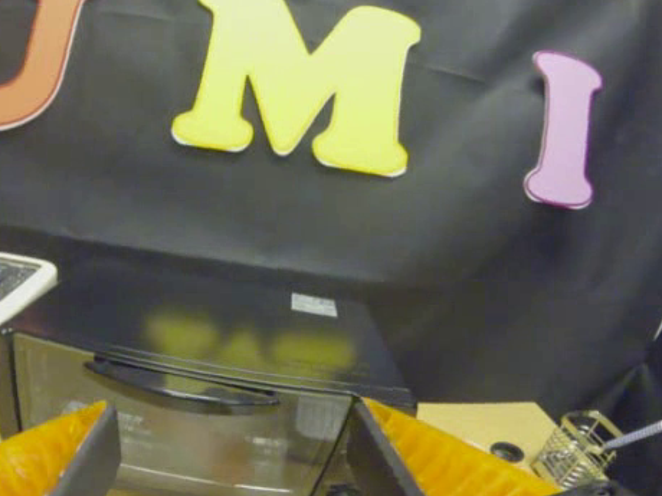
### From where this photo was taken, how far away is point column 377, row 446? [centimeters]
12.1 centimeters from the camera.

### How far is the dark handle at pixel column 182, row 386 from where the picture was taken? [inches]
Roughly 11.7 inches from the viewpoint.

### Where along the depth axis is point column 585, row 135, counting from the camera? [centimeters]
Roughly 73.6 centimeters from the viewpoint.

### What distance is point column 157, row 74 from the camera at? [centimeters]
Point column 157, row 74 sits about 58.4 centimeters away.

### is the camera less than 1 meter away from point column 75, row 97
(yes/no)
yes

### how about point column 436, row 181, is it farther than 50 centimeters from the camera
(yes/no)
yes

